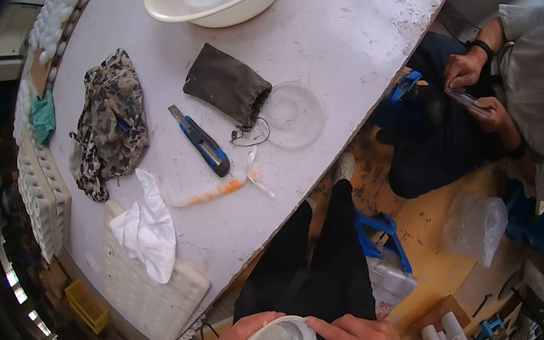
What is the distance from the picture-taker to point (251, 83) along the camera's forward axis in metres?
0.32

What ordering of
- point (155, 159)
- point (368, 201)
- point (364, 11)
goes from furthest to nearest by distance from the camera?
1. point (368, 201)
2. point (155, 159)
3. point (364, 11)

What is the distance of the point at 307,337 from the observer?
0.21 meters

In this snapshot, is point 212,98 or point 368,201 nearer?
point 212,98

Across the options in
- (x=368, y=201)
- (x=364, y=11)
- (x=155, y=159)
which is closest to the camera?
(x=364, y=11)

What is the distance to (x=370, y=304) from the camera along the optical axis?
1.096 ft

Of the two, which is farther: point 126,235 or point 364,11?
point 126,235

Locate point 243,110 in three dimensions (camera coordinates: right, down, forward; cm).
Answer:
(-4.5, -9.5, 32.7)

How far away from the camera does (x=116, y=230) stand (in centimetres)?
42.7

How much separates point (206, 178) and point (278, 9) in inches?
14.42

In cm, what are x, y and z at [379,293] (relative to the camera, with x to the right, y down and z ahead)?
(36.5, 41.8, 56.2)

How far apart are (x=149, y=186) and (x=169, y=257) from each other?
6.93 inches

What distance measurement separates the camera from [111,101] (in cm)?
34.8

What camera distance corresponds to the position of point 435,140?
454mm

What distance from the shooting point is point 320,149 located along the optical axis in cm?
36.1

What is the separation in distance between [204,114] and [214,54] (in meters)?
0.12

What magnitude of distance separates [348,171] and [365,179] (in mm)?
137

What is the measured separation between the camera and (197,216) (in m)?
0.43

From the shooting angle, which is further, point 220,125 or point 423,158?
point 423,158

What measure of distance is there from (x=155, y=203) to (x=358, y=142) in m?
0.99

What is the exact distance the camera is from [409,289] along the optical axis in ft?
1.80

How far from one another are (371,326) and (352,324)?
0.076 ft

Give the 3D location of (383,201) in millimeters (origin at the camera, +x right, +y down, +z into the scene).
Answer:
(645, 176, 1099)
